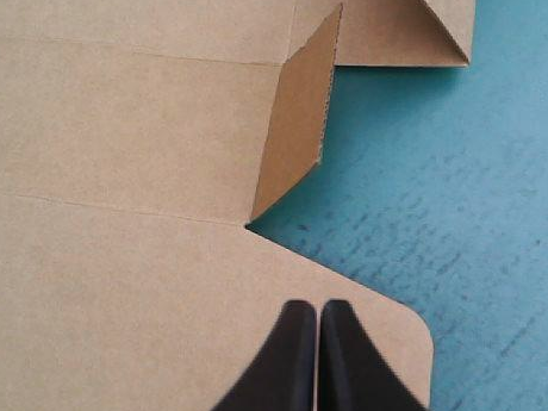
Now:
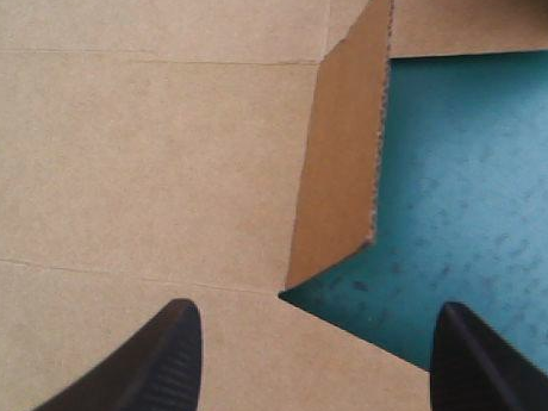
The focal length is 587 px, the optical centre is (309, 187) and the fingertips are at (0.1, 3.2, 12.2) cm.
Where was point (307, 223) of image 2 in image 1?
[269, 173]
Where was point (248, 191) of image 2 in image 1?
[224, 153]
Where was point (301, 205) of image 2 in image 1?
[265, 163]
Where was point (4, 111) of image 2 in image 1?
[26, 84]
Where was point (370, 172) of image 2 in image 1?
[319, 124]
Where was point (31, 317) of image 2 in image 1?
[46, 240]
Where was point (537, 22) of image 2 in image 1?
[435, 47]
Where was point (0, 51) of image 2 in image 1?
[23, 37]
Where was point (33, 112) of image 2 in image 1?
[52, 86]
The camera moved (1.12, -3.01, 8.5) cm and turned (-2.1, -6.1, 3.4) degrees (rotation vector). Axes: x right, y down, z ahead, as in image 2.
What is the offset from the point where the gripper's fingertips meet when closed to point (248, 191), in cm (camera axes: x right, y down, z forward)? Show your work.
Match in image 1: (224, 153)
Lens distortion: small
Corrected for the turn = (224, 153) rotated by (2.1, 6.1, -3.4) degrees = (284, 135)
Disparity in y = 135 - 191 = -56 px
Pixels from centre = 135 - 187 = -52 px
Depth = (focal length · move down - pixels from centre · move ahead) / disparity = (587 · (-3.01) - (-52) · 8.5) / (-56) = (-1766.87 - (-442)) / (-56) = -1324.87 / (-56) = 23.7 cm
Right of the camera = (x - centre x) · depth / focal length = (248 - 309) · 23.7 / 587 = -2.5 cm
Down from the camera = (y - centre y) · depth / focal length = (191 - 187) · 23.7 / 587 = 0.2 cm
From the fingertips = (right, down, depth) - fingertips = (-2.5, 0.2, 23.7) - (0.1, 3.2, 12.2) = (-2.6, -3.0, 11.5) cm
Between the fingers? no
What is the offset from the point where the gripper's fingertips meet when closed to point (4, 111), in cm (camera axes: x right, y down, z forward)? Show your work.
Match in image 1: (26, 84)
Lens distortion: small
Corrected for the turn = (26, 84) rotated by (2.1, 6.1, -3.4) degrees = (92, 81)
Disparity in x = 92 - 4 = 88 px
Pixels from centre = 92 - 309 = -217 px
Depth = (focal length · move right - pixels from centre · move ahead) / disparity = (587 · 1.12 - (-217) · 8.5) / 88 = (657.44 - (-1844.5)) / 88 = 2501.94 / 88 = 28.4 cm
Right of the camera ≈ -14.6 cm
Down from the camera ≈ -3.7 cm
From the fingertips = (right, down, depth) - fingertips = (-14.6, -3.7, 28.4) - (0.1, 3.2, 12.2) = (-14.7, -6.9, 16.2) cm
Between the fingers? no
